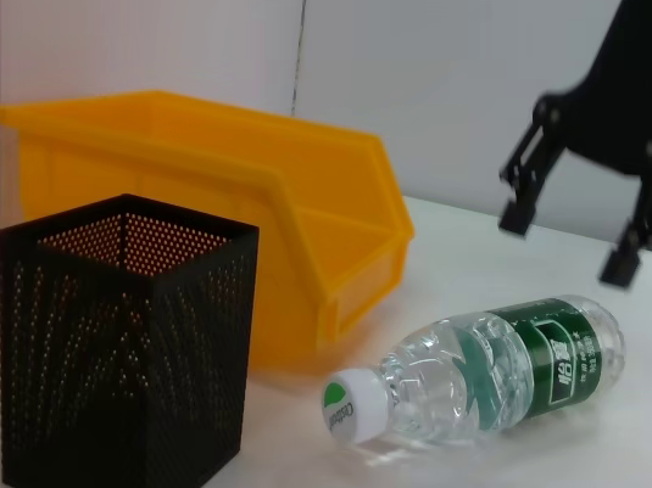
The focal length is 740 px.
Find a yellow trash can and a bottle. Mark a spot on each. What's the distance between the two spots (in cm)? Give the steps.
Yellow trash can: pixel (282, 220), depth ~ 37.2 cm
Bottle: pixel (488, 371), depth ~ 36.0 cm
Difference in the image plane ~ 12.5 cm
Depth difference = 37.2 - 36.0 = 1.2 cm
Straight-line distance = sqrt(difference in the image plane**2 + depth difference**2) = sqrt(12.5**2 + 1.2**2) = 12.6 cm
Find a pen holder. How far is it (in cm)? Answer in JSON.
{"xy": [116, 343], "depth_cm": 26.5}
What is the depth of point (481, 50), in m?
0.764
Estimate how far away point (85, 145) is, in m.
0.410
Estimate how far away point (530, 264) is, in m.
0.648
